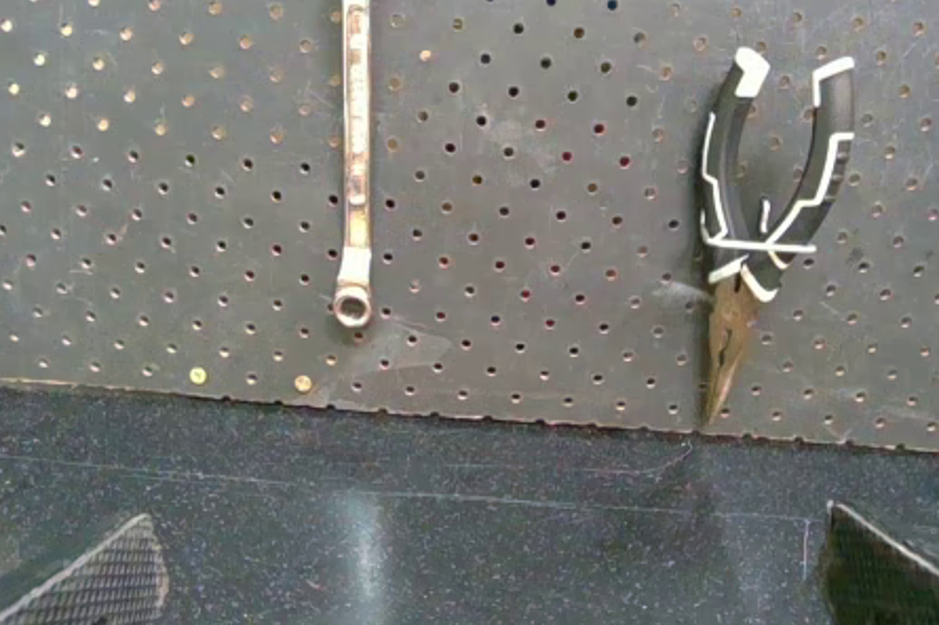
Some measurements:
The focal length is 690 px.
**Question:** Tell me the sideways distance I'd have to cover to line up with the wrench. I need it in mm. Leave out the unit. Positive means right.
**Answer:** -73

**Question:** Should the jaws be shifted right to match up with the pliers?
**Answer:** yes

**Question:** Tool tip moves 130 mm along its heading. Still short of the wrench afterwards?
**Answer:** yes

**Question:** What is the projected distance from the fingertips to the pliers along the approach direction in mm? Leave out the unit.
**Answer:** 197

